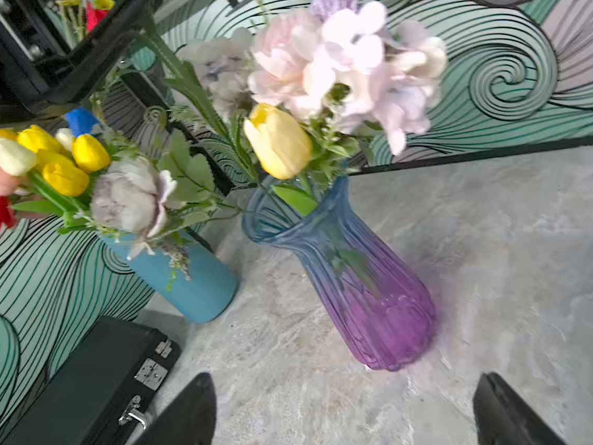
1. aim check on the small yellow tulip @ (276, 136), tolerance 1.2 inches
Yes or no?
No.
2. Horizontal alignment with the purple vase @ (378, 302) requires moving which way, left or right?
right
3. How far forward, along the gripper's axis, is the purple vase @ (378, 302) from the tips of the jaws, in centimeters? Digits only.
19.4
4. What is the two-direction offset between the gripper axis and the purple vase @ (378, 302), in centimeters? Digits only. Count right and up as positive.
3.4, -14.8
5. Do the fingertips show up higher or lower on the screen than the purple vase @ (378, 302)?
Lower.
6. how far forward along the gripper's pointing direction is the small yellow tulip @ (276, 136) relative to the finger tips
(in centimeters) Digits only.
12.6
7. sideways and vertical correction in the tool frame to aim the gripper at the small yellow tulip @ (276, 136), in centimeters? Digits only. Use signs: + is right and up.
-3.7, 2.7
